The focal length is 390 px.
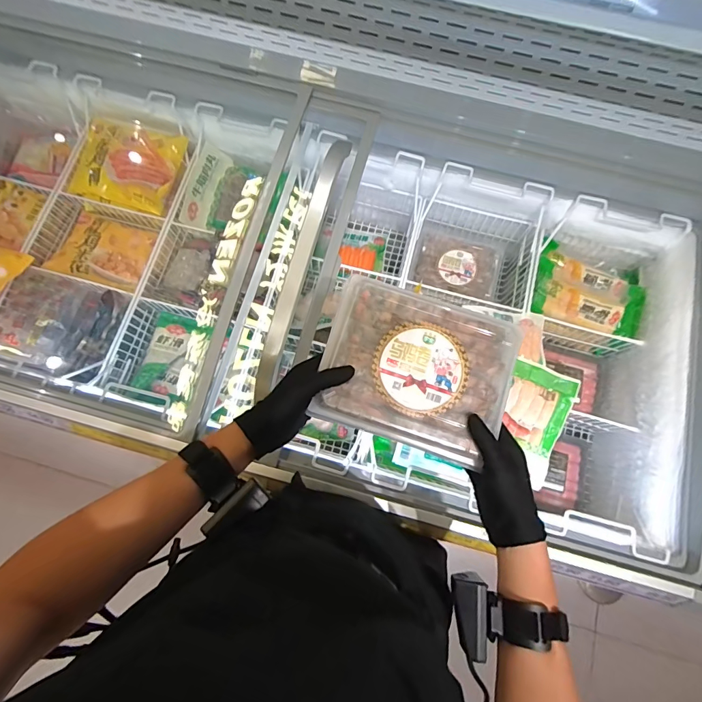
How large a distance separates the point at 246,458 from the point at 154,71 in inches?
34.77

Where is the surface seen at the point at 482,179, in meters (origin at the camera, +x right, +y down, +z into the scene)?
(0.278, -0.364, 0.837)

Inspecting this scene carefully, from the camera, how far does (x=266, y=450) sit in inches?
17.09

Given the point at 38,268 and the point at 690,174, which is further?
the point at 38,268

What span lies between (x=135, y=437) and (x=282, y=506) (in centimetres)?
36.0

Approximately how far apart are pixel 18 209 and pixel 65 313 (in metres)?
0.30

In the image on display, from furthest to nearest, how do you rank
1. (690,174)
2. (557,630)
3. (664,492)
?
(690,174)
(664,492)
(557,630)

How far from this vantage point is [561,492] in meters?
0.89

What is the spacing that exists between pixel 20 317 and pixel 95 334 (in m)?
0.14

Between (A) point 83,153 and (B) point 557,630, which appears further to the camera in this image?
(A) point 83,153

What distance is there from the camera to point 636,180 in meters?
0.84

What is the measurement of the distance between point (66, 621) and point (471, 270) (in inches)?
36.37

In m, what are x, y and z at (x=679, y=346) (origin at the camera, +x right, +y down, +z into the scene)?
(0.645, -0.009, 0.773)

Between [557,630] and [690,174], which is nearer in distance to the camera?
[557,630]

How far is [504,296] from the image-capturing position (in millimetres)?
1040

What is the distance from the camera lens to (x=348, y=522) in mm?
476

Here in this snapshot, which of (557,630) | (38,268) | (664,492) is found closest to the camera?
(557,630)

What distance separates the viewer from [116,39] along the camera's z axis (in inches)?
32.24

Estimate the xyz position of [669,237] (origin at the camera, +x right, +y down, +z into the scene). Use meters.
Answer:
(0.675, -0.240, 0.836)

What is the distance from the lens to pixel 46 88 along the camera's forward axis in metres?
0.91

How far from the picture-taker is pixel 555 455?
91.9 cm

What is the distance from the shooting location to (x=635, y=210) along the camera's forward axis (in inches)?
32.07

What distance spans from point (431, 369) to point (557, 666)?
0.934 ft
